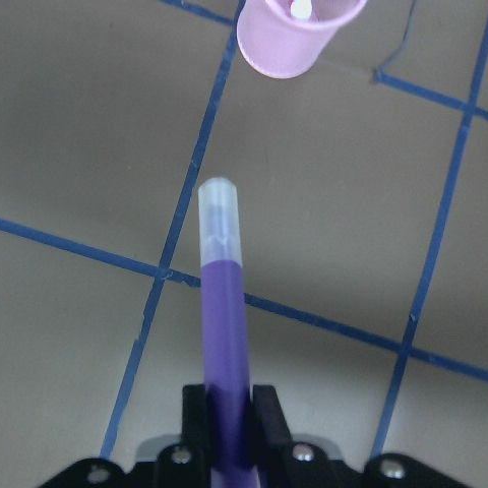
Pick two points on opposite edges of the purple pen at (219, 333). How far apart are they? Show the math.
True span ~ 1.5 cm
Edges: (202, 335), (247, 332)
Span in the image = sqrt((247 - 202)**2 + (335 - 332)**2) = 45 px
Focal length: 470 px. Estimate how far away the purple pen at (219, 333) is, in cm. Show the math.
Depth = focal length * true span / span in the image = 470 * 1.5 / 45 = 15.7 cm
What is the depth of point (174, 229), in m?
0.429
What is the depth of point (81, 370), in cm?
41.8
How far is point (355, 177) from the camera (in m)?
0.444
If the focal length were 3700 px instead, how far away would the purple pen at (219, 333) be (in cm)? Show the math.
Depth = focal length * true span / span in the image = 3700 * 1.5 / 45 = 123.3 cm
